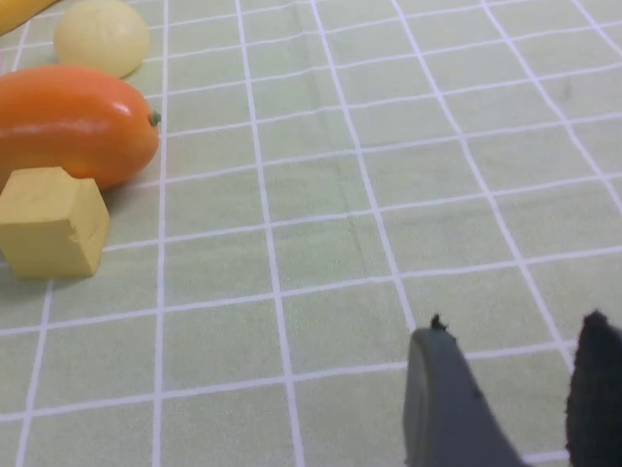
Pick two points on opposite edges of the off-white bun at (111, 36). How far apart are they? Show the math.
Physical size ≈ 5.1 cm
Edges: (58, 23), (149, 46)
Size in pixels = √((149 - 58)² + (46 - 23)²) = 94 px
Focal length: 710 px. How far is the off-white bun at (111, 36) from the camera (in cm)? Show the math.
Depth = focal length × physical size / size in pixels = 710 × 5.1 / 94 = 38.5 cm
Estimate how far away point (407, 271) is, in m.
0.267
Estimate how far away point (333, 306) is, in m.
0.261
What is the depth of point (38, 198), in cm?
28.0
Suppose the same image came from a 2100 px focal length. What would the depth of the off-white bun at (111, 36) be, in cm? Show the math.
Depth = focal length × physical size / size in pixels = 2100 × 5.1 / 94 = 113.9 cm
